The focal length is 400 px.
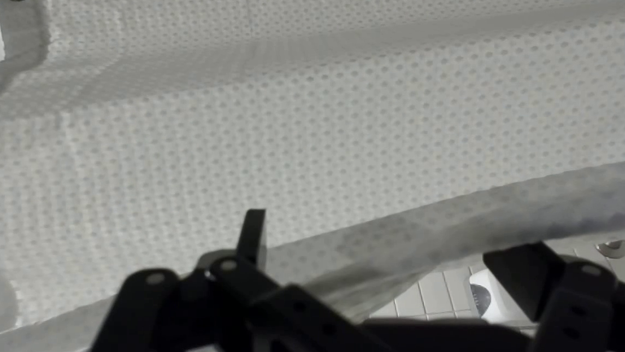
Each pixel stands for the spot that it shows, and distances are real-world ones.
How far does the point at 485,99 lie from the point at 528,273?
0.158 meters

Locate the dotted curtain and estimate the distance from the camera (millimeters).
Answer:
(302, 144), 257 millimeters

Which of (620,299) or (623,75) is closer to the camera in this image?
(620,299)

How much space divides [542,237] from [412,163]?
0.131 meters

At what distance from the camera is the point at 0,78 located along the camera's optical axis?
0.295 m

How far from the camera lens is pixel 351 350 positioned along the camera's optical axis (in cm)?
7.5

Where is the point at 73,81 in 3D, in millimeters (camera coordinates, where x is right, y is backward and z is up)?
(-169, -282, 67)

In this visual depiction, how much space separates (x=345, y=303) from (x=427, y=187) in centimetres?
14.8

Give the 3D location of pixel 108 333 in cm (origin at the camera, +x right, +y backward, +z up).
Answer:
(-4.4, -8.5, -3.4)

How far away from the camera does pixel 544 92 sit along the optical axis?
0.264 m

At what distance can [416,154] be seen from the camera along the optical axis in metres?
0.265

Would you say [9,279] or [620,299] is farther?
[9,279]

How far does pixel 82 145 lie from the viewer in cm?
24.5

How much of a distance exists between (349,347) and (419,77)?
21.1cm

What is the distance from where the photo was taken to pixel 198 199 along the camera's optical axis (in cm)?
26.0

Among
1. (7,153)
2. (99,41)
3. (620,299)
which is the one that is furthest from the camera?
(99,41)

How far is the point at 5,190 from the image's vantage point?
24.5 centimetres

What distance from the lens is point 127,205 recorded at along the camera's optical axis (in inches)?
10.13
